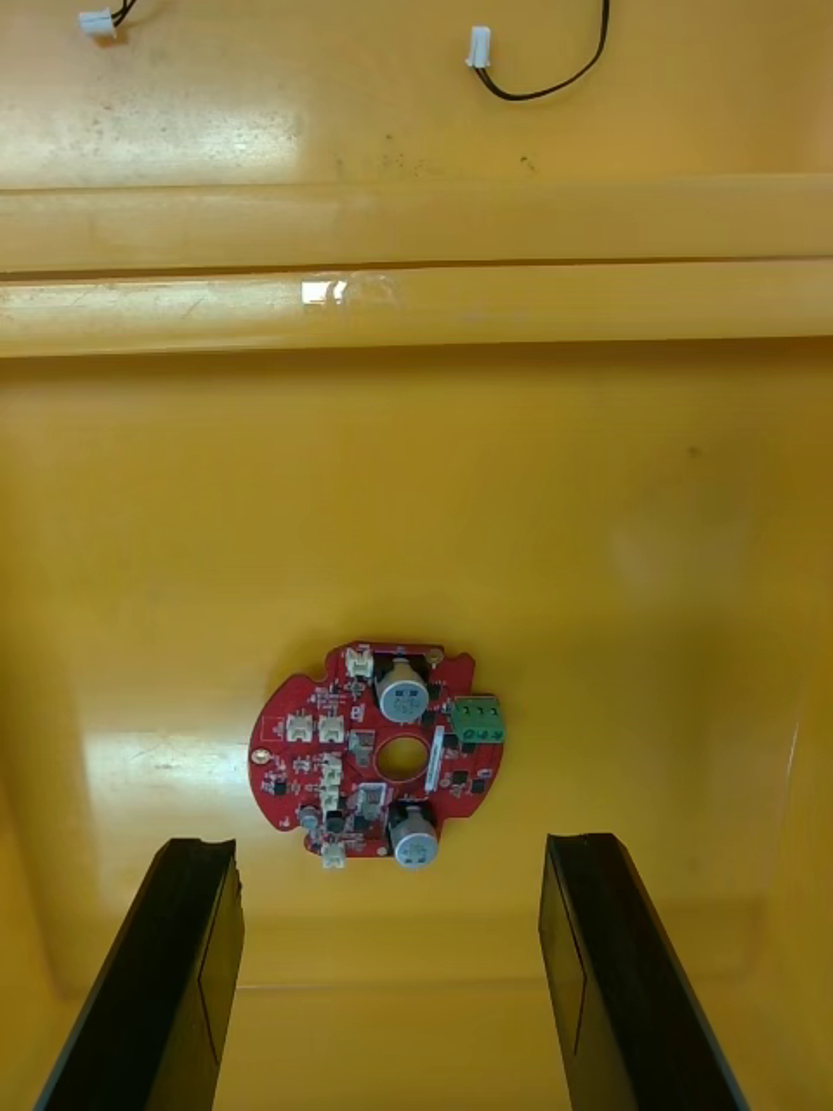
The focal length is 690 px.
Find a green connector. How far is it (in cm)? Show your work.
Location: (481, 719)
Opposite edges: (452, 720), (502, 720)
Apparent size = 502 − 452 = 50 px
Real size ≈ 1.8 cm
Distance from the camera = focal length × real size / apparent size = 690 × 1.8 / 50 = 24.8 cm
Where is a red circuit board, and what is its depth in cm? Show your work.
Location: (295, 747)
Opposite edges: (252, 790), (452, 719)
Apparent size = √((452 − 252)² + (790 − 719)²) = 212 px
Real size ≈ 7.5 cm
Distance from the camera = focal length × real size / apparent size = 690 × 7.5 / 212 = 24.4 cm
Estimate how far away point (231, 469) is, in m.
0.22
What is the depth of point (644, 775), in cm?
25.7
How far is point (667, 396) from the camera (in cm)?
21.0
